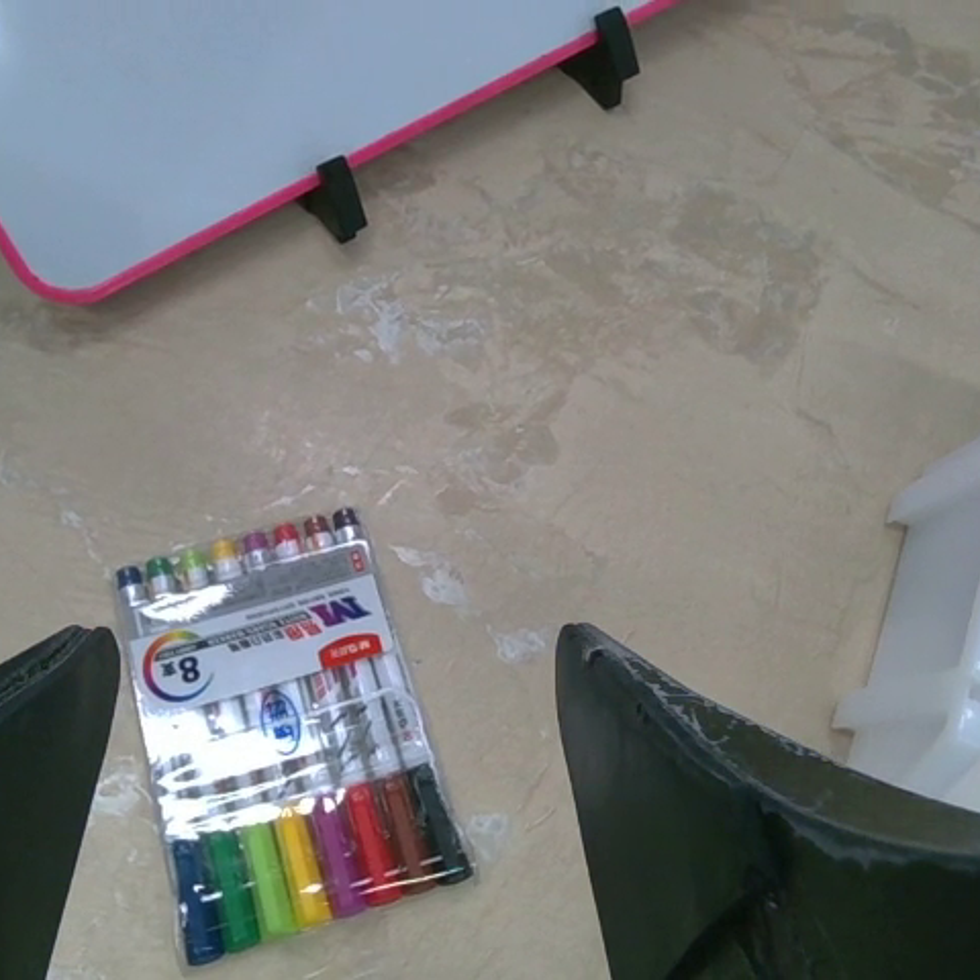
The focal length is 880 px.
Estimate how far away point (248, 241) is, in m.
0.393
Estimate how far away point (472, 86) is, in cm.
39.0
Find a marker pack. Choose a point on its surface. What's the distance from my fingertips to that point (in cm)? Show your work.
Where the fingertips would meet: at (332, 647), depth: about 14.8 cm
Marker pack: at (309, 825), depth: about 30.0 cm
Ahead = object depth - fingertip depth = 30.0 - 14.8 = 15.2 cm
Right of the fingertips: about -1.6 cm
Down from the fingertips: about 8.7 cm
Total distance = sqrt(ahead^2 + right^2 + down^2) = sqrt(15.2^2 + (-1.6)^2 + 8.7^2) = 17.6 cm
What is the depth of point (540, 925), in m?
0.304
